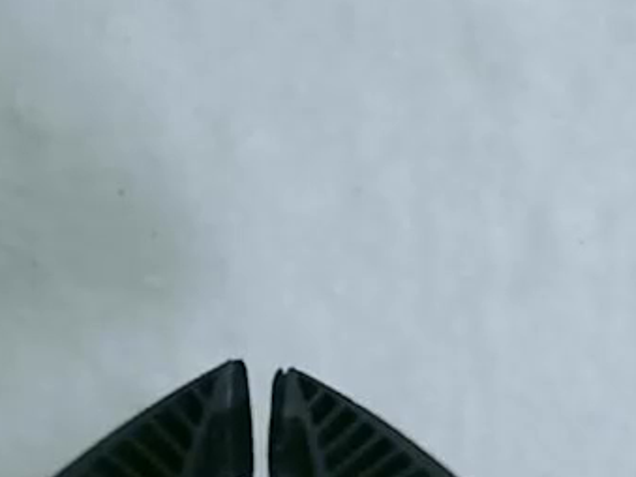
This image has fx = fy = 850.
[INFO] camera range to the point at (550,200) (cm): 19.8
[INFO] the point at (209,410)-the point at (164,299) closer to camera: point at (209,410)
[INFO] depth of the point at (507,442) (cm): 20.7
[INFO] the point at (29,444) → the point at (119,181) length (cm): 6.1
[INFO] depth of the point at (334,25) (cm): 17.9
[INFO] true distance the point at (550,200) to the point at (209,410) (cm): 10.9
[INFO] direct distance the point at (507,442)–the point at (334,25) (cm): 10.6
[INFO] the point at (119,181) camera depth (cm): 17.9
